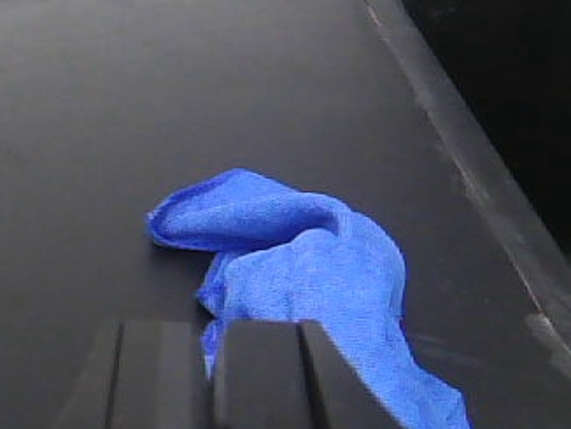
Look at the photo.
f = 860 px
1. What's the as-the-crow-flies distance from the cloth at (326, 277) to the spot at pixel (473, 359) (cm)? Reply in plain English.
In the real scene, the cloth at (326, 277) and the spot at pixel (473, 359) are separated by 8.1 centimeters, point to point.
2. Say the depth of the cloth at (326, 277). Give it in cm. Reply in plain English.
From the look of it, the cloth at (326, 277) is 29.4 centimeters from the camera.
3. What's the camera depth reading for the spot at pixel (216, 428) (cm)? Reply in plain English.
The spot at pixel (216, 428) has a depth from the camera of 9.4 centimeters.
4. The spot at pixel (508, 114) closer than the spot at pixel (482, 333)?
no
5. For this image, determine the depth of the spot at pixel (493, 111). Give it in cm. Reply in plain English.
From where the picture was taken, the spot at pixel (493, 111) is about 72.0 centimeters away.
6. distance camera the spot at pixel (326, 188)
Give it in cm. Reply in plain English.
The camera depth at the spot at pixel (326, 188) is 43.6 centimeters.
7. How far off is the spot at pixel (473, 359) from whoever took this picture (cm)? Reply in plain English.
The camera sees the spot at pixel (473, 359) at a depth of 34.1 centimeters.
